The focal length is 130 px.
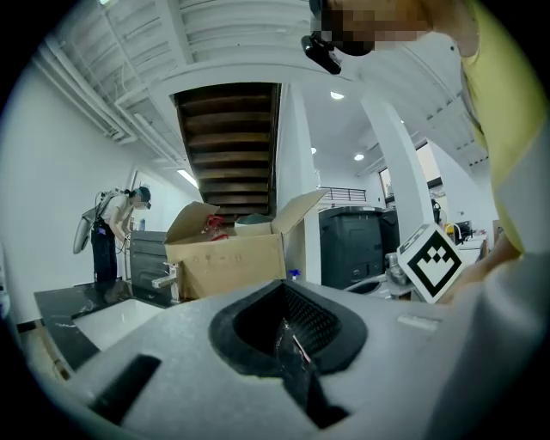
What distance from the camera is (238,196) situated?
2295mm

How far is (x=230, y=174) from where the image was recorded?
1.899 m

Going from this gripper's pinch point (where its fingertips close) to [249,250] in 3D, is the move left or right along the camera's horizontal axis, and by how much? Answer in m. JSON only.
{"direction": "left", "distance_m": 0.109}

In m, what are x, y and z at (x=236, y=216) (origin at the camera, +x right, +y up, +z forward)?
(-0.799, 0.027, 2.502)

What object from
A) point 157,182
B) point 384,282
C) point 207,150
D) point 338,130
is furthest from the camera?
point 338,130

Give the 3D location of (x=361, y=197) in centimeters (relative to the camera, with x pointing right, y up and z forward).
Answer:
(438.0, 110.2, 604.9)

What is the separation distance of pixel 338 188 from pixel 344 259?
6.208 metres

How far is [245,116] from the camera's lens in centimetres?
135.2

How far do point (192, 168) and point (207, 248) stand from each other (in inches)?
71.99

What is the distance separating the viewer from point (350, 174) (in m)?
6.090

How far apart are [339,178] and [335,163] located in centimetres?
79.3

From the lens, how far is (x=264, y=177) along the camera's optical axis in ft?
6.474

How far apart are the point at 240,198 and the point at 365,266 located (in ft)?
6.930

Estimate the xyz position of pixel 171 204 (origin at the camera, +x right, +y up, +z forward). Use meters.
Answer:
(-2.625, 0.354, 2.700)

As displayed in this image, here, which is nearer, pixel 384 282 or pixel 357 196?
pixel 384 282

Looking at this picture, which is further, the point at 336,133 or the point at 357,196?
the point at 357,196

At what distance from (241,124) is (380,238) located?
1969 millimetres

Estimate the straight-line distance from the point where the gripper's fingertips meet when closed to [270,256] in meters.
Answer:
0.371

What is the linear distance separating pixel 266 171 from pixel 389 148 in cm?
162.0

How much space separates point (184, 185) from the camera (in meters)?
3.232

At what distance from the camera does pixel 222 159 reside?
169.8 cm

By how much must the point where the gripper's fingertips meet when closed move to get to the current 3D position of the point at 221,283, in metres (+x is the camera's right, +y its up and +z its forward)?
(-0.229, -0.203, 0.349)

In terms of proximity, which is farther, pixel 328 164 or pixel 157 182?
pixel 328 164

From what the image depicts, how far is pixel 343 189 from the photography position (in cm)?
620.8

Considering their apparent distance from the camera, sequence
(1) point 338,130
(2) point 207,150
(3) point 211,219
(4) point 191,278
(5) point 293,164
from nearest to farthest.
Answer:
(4) point 191,278 < (3) point 211,219 < (5) point 293,164 < (2) point 207,150 < (1) point 338,130

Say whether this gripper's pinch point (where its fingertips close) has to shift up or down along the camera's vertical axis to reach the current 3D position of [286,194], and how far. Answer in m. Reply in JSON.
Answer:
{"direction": "up", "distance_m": 0.311}

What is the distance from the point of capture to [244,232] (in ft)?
3.307
